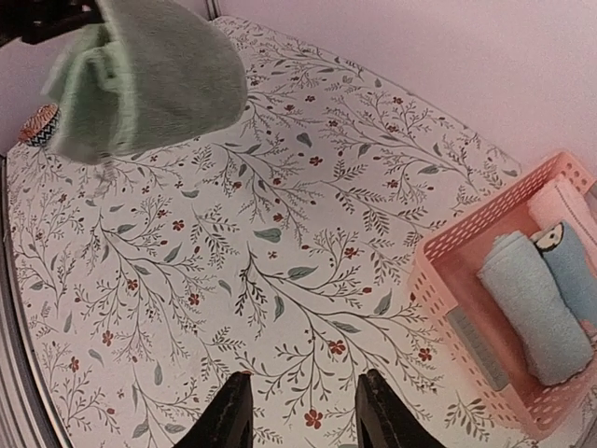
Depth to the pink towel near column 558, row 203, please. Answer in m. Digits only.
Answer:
0.295
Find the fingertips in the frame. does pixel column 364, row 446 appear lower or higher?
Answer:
lower
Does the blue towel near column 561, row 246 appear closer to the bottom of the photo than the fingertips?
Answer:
nope
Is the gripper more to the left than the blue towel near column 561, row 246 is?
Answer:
yep
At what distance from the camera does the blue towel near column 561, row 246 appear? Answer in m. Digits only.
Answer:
0.255
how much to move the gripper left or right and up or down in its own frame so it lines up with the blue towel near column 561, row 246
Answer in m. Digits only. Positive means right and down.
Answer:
[+0.273, +0.045]
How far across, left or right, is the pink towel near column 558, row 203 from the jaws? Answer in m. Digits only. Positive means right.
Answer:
+0.310
